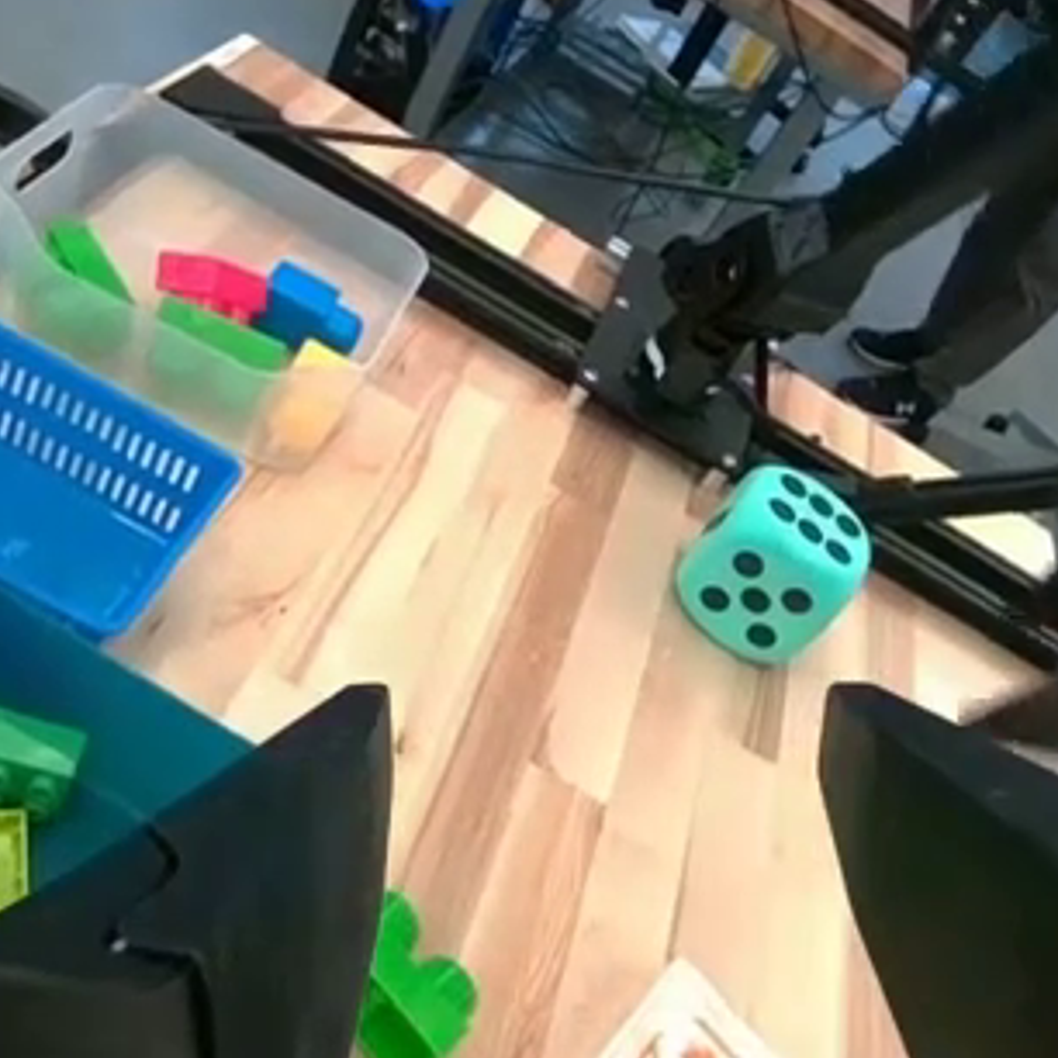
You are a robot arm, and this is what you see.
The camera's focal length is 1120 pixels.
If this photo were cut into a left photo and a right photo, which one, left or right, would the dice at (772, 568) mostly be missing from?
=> left
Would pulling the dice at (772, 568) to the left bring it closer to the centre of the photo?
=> yes
